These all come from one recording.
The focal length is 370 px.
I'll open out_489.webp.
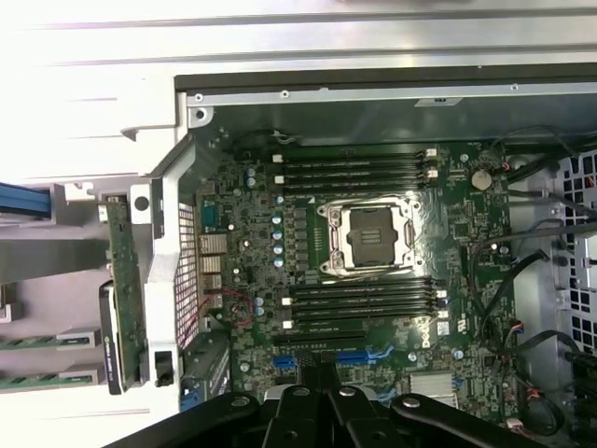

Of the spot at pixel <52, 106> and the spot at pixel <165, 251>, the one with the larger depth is the spot at pixel <52, 106>.
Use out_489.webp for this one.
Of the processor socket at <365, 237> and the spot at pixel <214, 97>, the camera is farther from the processor socket at <365, 237>.
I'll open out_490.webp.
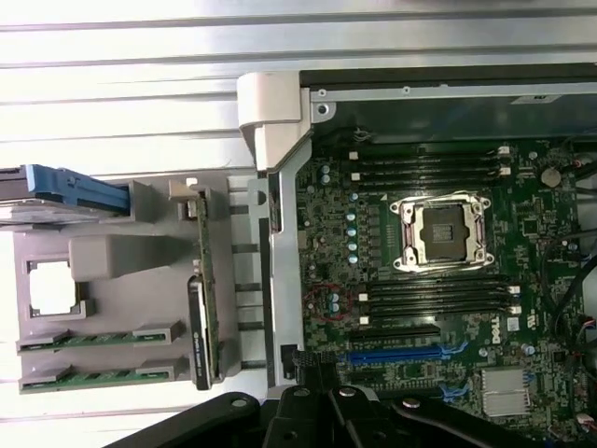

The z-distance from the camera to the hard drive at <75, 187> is 25.1 centimetres.
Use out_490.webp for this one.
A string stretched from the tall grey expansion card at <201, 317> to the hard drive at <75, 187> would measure 13.4 centimetres.
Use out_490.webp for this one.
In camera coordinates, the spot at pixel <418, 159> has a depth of 36.4 centimetres.
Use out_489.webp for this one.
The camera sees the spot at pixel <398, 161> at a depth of 36.3 centimetres.
